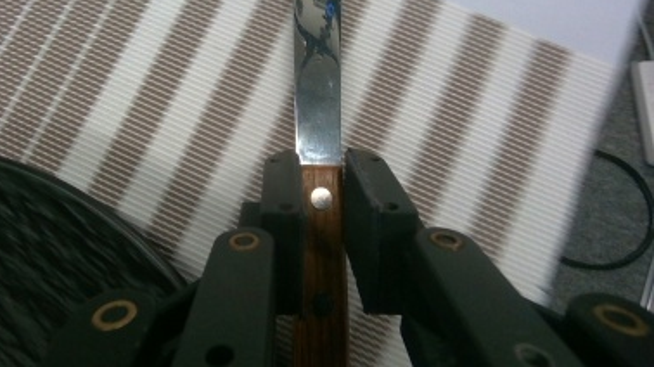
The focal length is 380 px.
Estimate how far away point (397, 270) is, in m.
0.074
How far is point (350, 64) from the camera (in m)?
0.124
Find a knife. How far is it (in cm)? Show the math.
Location: (319, 82)
Opposite edges: (298, 159), (341, 159)
Apparent size = 341 - 298 = 43 px
True size ≈ 1.1 cm
Depth = focal length · true size / apparent size = 380 · 1.1 / 43 = 9.7 cm
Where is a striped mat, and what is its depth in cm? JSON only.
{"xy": [135, 82], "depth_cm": 12.4}
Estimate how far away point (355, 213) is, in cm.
8.5
